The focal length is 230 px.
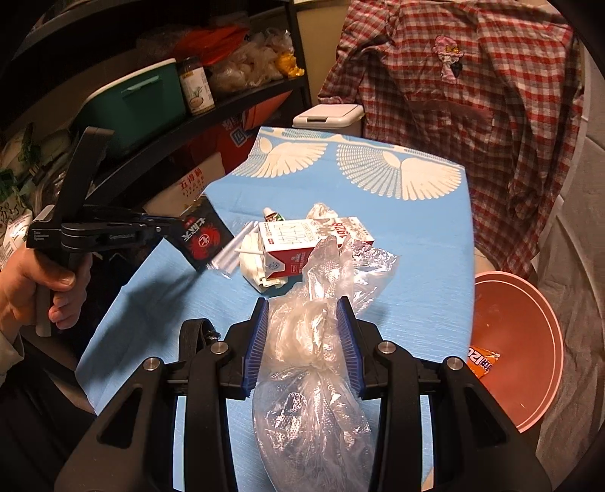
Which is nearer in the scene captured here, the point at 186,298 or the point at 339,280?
the point at 339,280

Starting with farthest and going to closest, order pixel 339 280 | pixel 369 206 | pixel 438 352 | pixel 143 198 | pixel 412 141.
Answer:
pixel 412 141, pixel 143 198, pixel 369 206, pixel 438 352, pixel 339 280

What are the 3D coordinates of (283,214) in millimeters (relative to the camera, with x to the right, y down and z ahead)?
(-30, -52, 350)

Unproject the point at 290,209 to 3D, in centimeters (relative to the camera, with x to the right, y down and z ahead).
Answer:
(-1.9, -6.0, 35.7)

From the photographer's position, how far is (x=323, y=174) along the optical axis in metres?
0.424

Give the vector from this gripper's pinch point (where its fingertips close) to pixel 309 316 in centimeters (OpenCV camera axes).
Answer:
(0.3, -0.1, -1.2)

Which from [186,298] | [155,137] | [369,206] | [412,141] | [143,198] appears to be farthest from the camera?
[412,141]

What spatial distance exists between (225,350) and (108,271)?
0.631 m

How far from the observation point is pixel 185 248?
0.841 ft

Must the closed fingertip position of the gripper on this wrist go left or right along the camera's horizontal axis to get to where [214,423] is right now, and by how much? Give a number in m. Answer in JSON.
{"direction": "left", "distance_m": 0.023}

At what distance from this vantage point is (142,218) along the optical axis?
0.198 meters

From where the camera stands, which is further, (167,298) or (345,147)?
(345,147)

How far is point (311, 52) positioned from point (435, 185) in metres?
0.696

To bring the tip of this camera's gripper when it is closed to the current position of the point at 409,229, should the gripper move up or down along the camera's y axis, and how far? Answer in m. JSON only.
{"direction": "up", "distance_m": 0.062}

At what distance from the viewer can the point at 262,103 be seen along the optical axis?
1.956ft

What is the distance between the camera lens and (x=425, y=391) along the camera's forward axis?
61 mm

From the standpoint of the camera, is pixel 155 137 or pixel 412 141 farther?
pixel 412 141

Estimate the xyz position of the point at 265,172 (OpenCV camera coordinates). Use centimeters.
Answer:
(-7.7, -15.8, 46.3)

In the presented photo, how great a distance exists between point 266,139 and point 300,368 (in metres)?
0.537

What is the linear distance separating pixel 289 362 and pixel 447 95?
73.6 cm

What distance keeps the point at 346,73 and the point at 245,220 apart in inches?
26.06

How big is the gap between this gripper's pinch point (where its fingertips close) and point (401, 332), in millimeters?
123

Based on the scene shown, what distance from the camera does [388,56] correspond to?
503 mm

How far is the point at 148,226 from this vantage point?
18.3 cm

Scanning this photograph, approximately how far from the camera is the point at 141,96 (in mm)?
297

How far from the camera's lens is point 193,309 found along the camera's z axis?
0.255m

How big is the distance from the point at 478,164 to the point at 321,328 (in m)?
0.680
